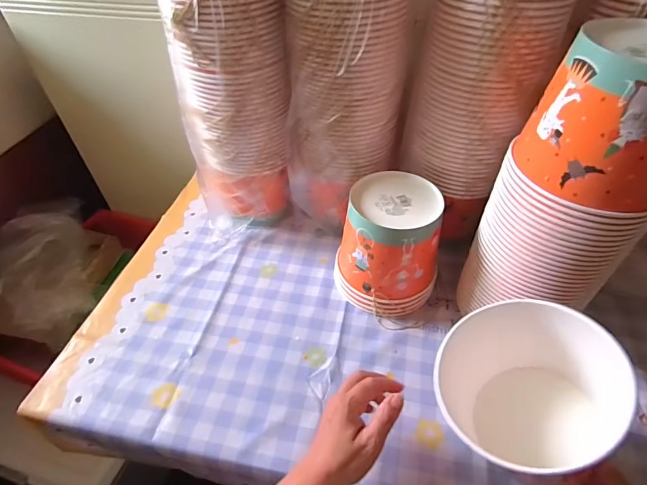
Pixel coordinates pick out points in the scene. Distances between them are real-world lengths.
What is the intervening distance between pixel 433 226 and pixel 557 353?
0.210 m

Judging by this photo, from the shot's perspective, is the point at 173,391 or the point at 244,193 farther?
the point at 244,193

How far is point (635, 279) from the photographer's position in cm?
61.0

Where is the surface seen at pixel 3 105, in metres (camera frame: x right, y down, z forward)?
(-0.827, -0.354, 1.014)

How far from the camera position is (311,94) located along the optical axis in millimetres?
564

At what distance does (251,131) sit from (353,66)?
196 mm

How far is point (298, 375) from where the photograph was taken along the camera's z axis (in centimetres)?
55.4

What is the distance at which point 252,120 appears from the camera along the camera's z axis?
1.965 ft

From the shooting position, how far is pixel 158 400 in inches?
20.82

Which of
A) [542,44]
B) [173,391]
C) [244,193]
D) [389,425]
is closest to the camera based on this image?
[389,425]

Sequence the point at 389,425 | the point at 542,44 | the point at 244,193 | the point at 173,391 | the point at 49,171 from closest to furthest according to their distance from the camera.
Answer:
the point at 389,425 → the point at 542,44 → the point at 173,391 → the point at 244,193 → the point at 49,171

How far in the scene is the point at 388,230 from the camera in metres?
0.521

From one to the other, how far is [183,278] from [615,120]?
630 mm

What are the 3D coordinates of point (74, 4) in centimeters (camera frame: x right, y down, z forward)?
(-61.9, -59.2, 97.4)

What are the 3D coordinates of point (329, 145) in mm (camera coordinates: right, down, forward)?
(10, -148, 595)

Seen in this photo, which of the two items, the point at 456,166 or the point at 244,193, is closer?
the point at 456,166

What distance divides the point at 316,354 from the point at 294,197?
0.950 feet

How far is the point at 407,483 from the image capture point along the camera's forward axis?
0.459m

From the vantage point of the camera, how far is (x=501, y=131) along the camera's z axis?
541mm

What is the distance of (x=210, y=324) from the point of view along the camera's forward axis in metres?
0.614

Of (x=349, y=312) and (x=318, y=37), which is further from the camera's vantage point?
(x=349, y=312)

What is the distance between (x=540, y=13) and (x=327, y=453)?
521 mm

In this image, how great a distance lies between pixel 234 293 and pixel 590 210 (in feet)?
1.663
